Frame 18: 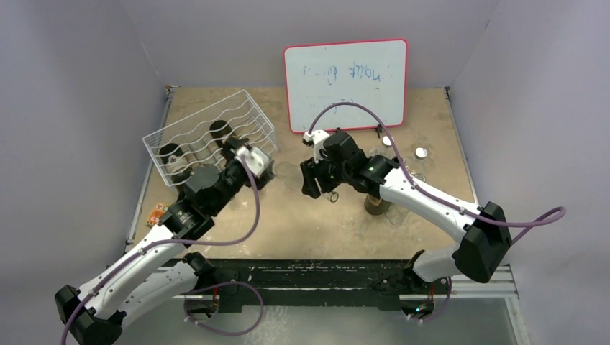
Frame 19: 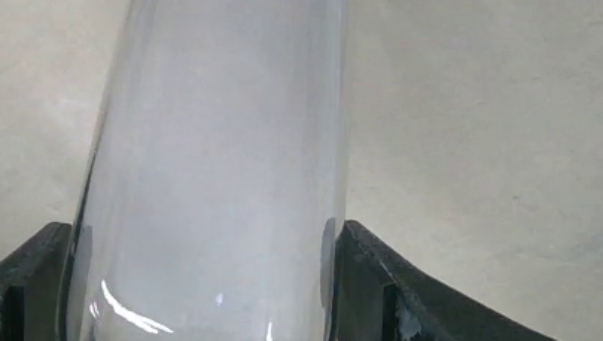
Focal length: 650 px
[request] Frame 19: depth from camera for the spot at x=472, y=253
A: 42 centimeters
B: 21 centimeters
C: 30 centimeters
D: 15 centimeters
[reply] C
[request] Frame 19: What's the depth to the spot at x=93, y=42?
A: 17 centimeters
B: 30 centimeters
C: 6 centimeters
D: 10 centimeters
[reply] B
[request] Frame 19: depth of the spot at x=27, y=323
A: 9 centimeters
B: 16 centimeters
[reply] A
